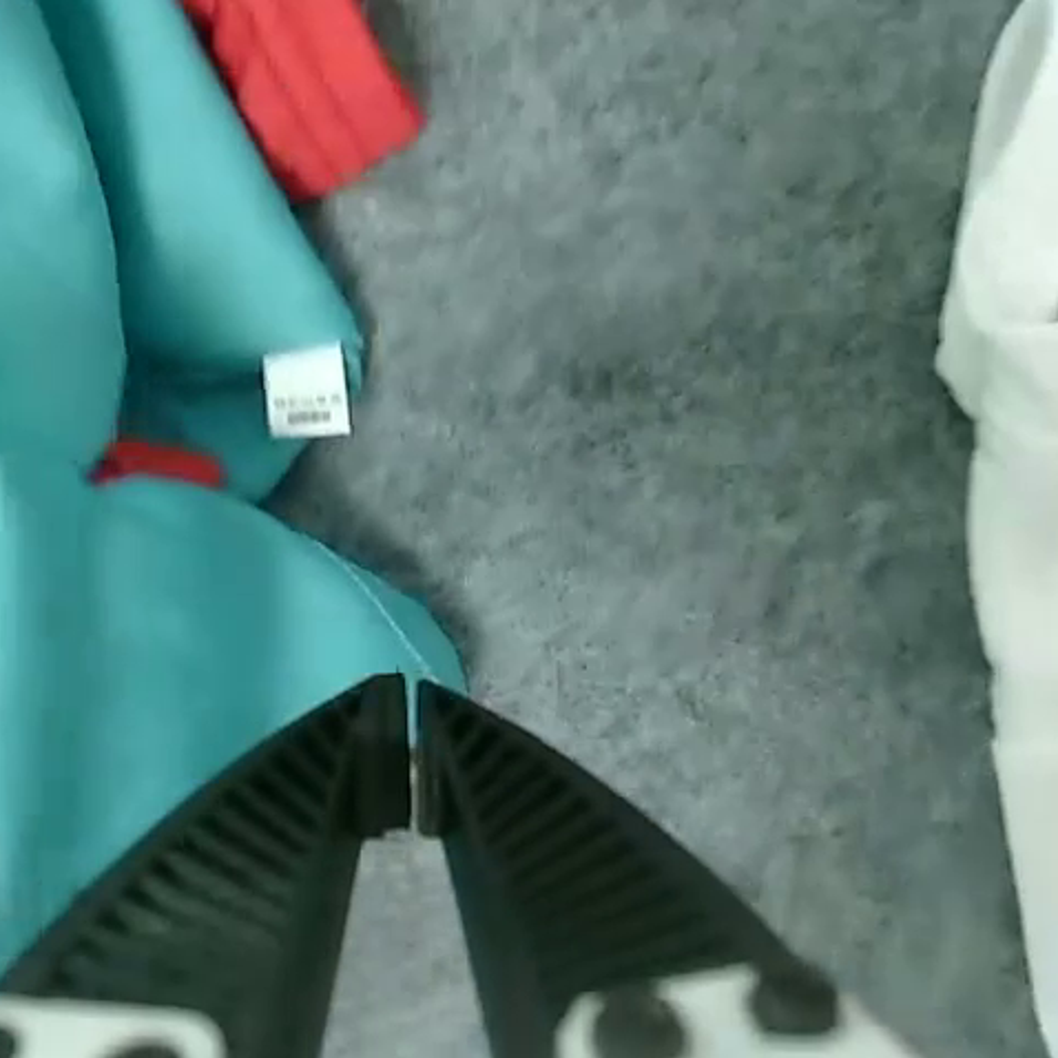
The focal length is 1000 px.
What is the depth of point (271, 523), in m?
0.164
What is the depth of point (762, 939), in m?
0.085
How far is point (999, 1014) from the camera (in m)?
0.184
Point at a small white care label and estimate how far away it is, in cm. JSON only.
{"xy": [306, 392], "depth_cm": 16.9}
